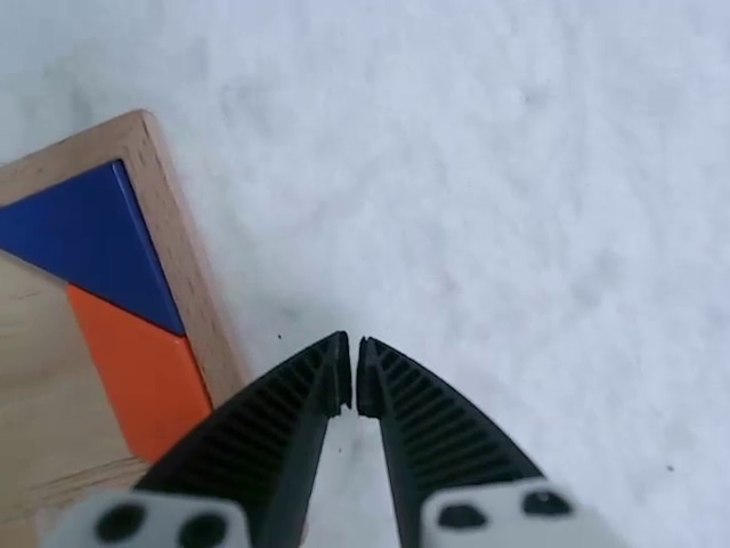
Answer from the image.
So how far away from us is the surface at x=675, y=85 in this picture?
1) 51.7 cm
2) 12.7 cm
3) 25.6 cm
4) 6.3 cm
2)
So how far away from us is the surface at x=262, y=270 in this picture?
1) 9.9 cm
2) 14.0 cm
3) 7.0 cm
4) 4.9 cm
2)
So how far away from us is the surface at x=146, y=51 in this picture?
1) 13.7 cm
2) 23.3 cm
1)
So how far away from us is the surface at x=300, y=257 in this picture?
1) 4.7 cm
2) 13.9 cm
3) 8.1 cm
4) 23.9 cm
2)
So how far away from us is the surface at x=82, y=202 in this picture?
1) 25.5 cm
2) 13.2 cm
2)
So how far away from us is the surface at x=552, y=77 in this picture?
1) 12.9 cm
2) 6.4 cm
1)
